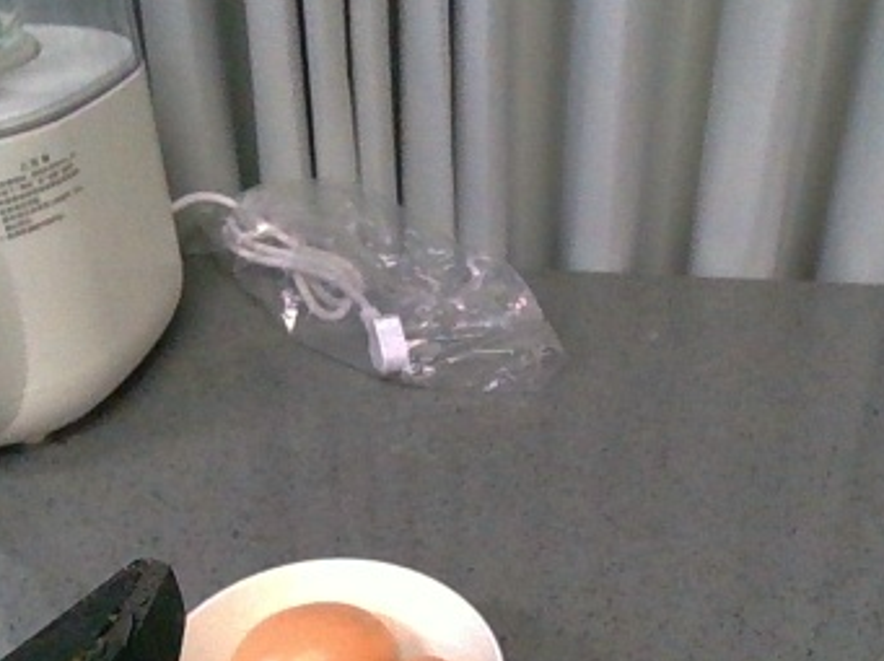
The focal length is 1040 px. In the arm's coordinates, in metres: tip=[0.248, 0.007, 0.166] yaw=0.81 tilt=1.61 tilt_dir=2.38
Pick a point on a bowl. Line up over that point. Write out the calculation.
Bowl: pixel (429, 615)
Where the gripper would land: below the image
Gap right in the image ≈ -0.036 m
Gap up in the image ≈ 0.212 m
Image right, in the arm's axes = (cos(yaw), sin(yaw)) = (cos(0.81), sin(0.81)) = (0.689, 0.724)
Image up, in the arm's axes = (-sin(yaw), cos(yaw)) = (-0.724, 0.689)
Move = gap right × image right + gap up × image up = -0.036 × (0.689, 0.724) + 0.212 × (-0.724, 0.689) = (-0.178, 0.120) m
New position = tip + move = (0.248, 0.007) + (-0.178, 0.120) = (0.070, 0.127) m
Distance to move = √((-0.178)² + 0.120²) = 0.215 m
Lined up already (within 0.02 m)? 0.215 ≥ 0.02, so no
